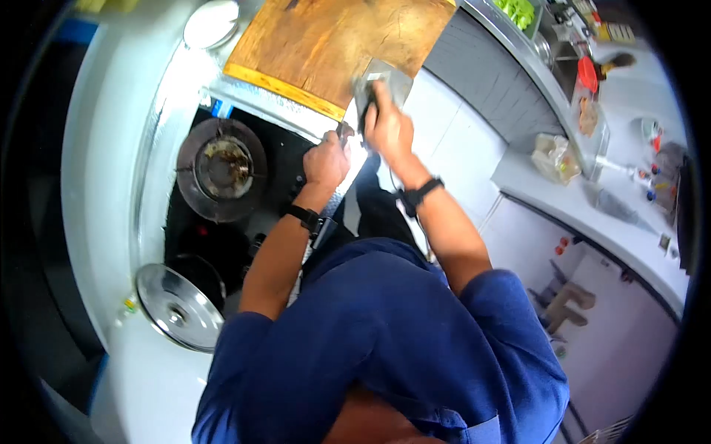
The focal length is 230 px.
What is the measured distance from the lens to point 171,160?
470mm

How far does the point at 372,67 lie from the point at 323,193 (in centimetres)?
30.2

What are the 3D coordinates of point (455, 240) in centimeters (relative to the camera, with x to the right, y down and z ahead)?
(18.1, 3.8, 35.9)

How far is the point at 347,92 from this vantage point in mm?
440

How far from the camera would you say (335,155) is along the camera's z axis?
447mm

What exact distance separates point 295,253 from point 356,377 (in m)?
0.25

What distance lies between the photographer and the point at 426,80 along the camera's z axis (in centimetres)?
121.1

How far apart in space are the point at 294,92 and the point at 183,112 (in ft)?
1.05

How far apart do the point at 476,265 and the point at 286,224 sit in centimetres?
34.4

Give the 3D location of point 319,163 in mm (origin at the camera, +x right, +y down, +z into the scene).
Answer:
(-60, -110, 449)

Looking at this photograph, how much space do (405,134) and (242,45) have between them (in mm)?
427

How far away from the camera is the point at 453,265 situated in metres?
0.36

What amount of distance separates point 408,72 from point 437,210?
32.5 cm

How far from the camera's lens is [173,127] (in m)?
0.44

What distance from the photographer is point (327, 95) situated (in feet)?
1.44

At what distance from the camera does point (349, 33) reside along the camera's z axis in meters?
0.39

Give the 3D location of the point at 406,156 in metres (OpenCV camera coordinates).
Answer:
(0.106, -0.114, 0.401)

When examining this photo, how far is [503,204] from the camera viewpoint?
1575 millimetres
